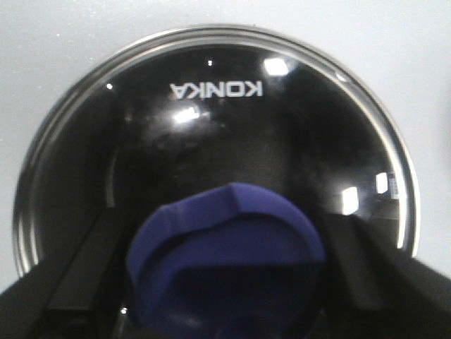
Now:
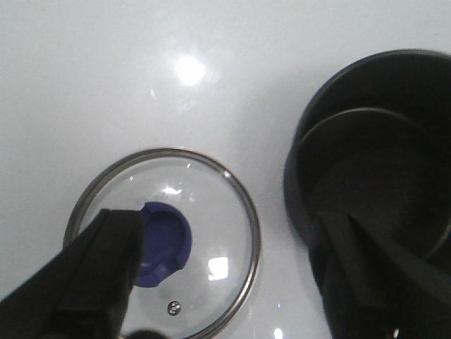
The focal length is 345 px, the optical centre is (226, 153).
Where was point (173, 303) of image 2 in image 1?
out of view
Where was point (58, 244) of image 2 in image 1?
out of view
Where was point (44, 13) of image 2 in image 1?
out of view
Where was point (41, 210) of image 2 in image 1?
out of view
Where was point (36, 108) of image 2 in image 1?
out of view
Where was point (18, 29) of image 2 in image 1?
out of view
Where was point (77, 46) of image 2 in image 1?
out of view
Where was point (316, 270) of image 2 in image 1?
on the gripper
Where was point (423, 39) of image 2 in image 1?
out of view
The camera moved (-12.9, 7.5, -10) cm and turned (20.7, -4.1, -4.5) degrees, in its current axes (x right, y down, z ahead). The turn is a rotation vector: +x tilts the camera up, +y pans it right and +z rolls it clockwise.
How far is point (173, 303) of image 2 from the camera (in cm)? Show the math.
Match in image 1: out of view, so can't triangulate
Depth: about 29.4 cm
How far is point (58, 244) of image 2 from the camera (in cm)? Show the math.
Match in image 1: out of view, so can't triangulate
Depth: about 30.9 cm
